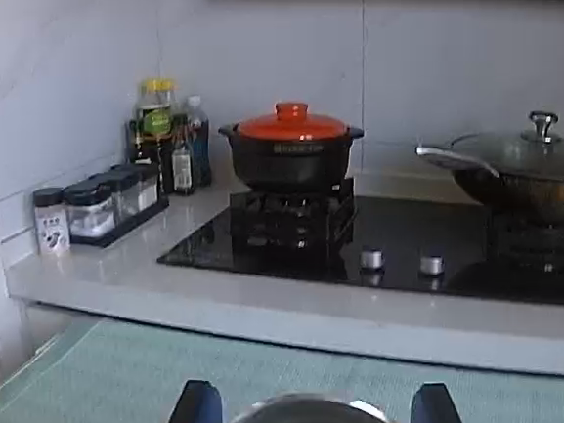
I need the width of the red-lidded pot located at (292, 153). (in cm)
20.4 cm.
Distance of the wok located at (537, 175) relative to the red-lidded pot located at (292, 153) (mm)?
390 mm.
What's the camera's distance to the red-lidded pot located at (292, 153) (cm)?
97.4 cm.
